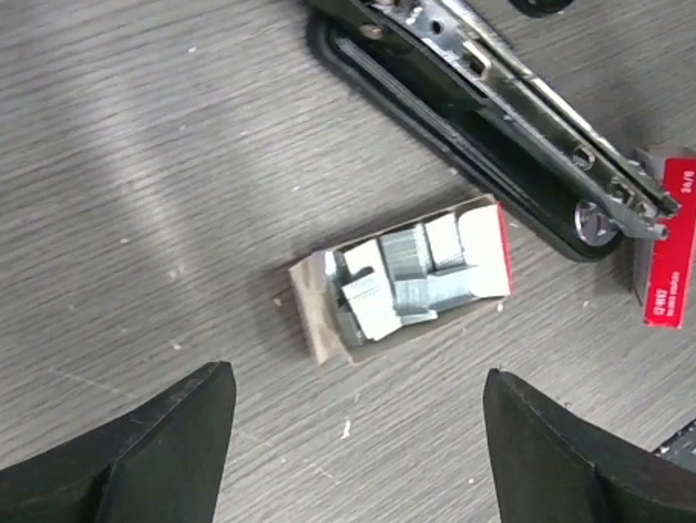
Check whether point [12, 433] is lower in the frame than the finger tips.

Yep.

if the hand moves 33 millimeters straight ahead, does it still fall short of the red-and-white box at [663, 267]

Yep.

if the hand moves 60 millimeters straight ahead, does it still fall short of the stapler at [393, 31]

Yep.

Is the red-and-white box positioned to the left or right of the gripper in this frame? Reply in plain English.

Confirmed: right.

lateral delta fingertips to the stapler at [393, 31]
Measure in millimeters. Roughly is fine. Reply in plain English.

Probably 9 millimeters to the right.

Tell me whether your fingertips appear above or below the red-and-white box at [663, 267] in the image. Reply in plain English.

In the image, the fingertips are below the red-and-white box at [663, 267].

